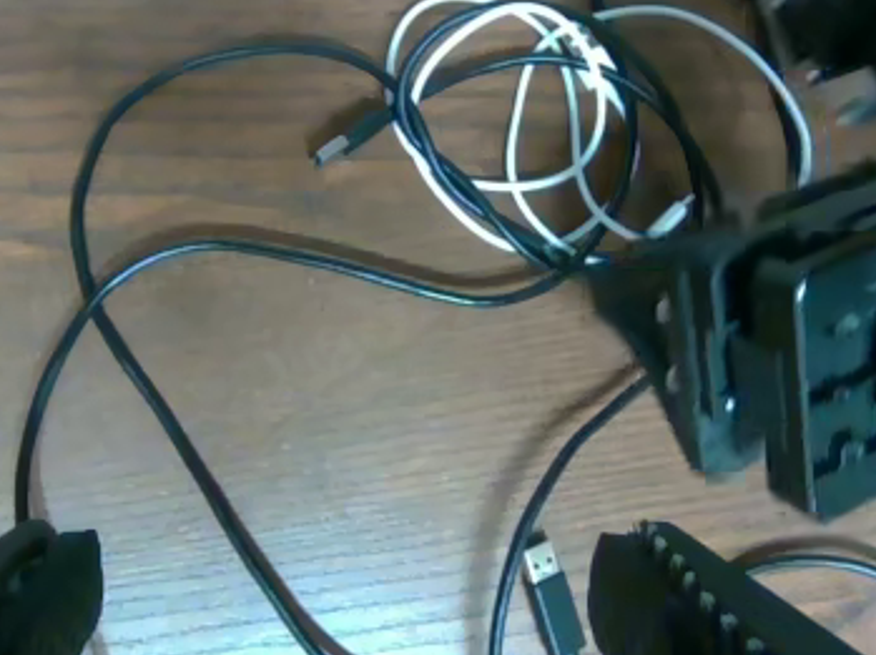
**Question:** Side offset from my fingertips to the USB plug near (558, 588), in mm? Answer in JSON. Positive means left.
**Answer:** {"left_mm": -76}

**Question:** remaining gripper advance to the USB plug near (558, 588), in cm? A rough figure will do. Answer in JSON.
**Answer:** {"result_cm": 14}

